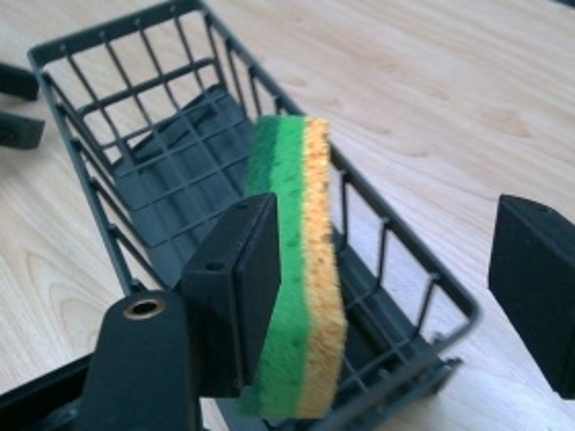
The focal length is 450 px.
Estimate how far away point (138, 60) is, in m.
0.379
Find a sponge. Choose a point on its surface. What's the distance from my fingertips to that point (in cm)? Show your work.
Where the fingertips would meet: pixel (385, 239), depth ≈ 11.2 cm
Sponge: pixel (311, 234), depth ≈ 13.9 cm
Ahead = object depth - fingertip depth = 13.9 - 11.2 = 2.7 cm
Right of the fingertips ≈ -2.1 cm
Down from the fingertips ≈ 0.0 cm
Straight-line distance = √(ahead² + right² + down²) = √(2.7² + (-2.1)² + 0.0²) = 3.4 cm
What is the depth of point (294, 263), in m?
0.131
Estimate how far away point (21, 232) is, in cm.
28.1
